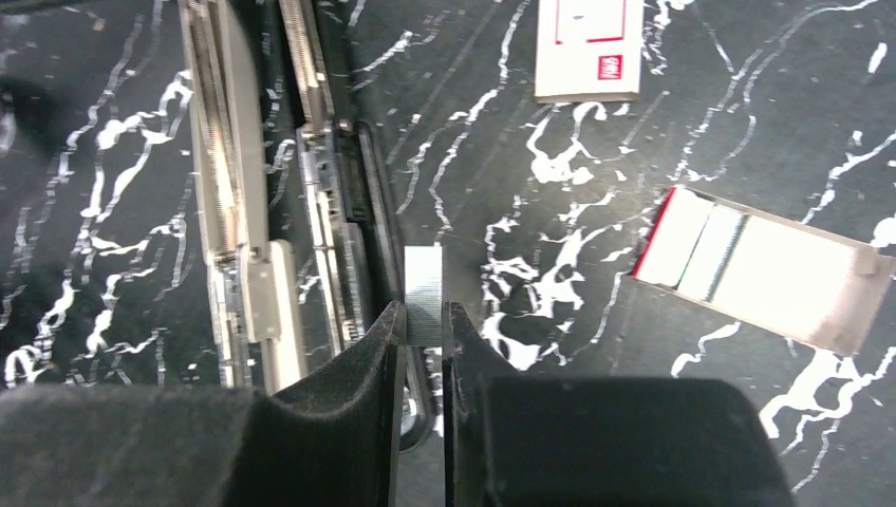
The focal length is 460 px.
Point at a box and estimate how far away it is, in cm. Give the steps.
Location: (589, 29)
Endpoints: (537, 51), (640, 51)
Span in pixels = 640 - 537 = 103 px
True span ≈ 3.9 cm
Depth = focal length * true span / span in pixels = 460 * 3.9 / 103 = 17.4 cm
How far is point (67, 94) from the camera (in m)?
0.274
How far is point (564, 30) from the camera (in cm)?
18.1
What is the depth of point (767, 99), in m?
0.171
